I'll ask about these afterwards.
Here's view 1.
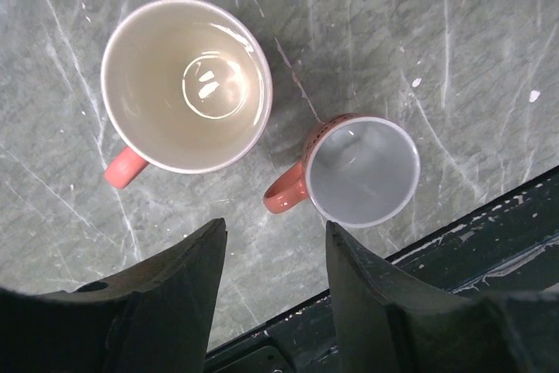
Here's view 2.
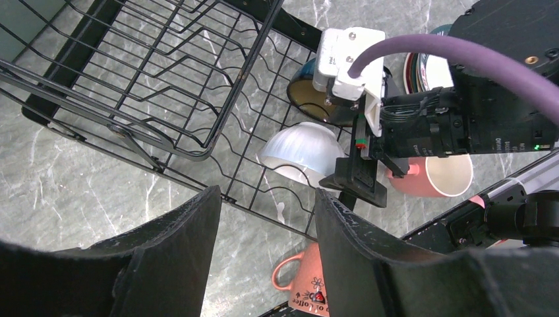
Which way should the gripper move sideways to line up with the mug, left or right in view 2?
right
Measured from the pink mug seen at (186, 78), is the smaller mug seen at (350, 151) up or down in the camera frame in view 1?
down
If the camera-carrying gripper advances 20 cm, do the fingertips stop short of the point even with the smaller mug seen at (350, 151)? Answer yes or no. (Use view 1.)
no
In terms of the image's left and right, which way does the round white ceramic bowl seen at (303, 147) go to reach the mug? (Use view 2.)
right
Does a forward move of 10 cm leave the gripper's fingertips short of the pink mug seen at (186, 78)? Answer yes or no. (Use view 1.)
yes
